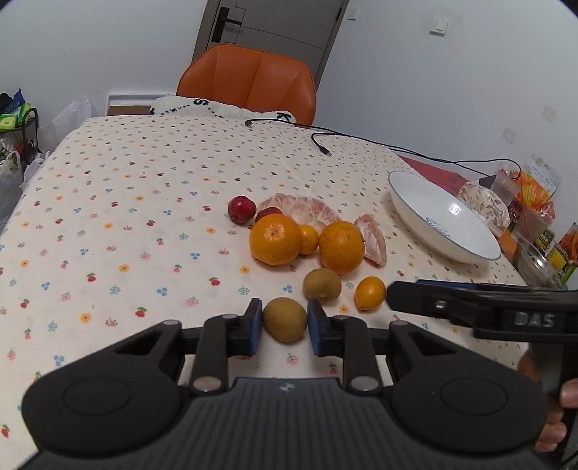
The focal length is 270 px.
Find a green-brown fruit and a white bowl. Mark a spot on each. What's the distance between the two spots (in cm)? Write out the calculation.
Green-brown fruit: pixel (284, 313), depth: about 15.2 cm
White bowl: pixel (432, 214), depth: about 38.2 cm
Gap across the image: about 24.8 cm
Depth gap = 38.2 - 15.2 = 23.0 cm
Distance = sqrt(gap across the image^2 + depth gap^2) = sqrt(24.8^2 + 23.0^2) = 33.8 cm
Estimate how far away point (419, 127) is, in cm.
102.9
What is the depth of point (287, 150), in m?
0.415
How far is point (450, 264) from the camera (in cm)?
29.4
